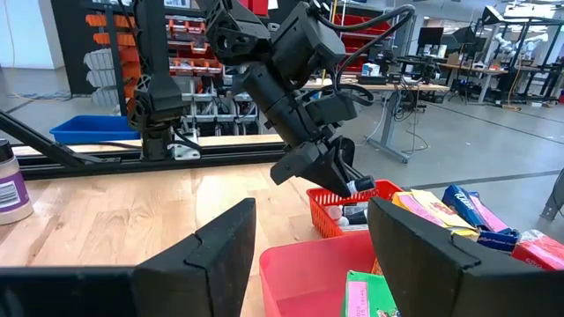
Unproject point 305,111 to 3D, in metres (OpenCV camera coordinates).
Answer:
(0.027, -0.061, 0.356)

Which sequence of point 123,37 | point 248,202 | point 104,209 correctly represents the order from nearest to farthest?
point 248,202, point 104,209, point 123,37

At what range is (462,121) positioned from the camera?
14.872ft

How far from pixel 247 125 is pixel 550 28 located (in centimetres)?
587.2

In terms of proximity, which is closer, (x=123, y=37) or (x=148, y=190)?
(x=148, y=190)

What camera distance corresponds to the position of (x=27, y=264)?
0.328 m

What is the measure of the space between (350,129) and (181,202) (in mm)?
3410

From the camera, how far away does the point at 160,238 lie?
1.270 ft

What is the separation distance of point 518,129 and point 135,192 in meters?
5.400

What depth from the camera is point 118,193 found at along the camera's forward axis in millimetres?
480

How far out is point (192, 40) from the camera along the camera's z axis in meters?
1.983

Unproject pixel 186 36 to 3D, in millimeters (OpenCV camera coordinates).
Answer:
(-670, -854, 1959)

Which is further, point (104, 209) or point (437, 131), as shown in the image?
point (437, 131)

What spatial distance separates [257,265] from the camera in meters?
0.354

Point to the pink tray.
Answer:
[307,255]

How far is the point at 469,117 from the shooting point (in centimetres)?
480.7

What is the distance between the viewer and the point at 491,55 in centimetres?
518.1

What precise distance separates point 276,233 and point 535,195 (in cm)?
292.5
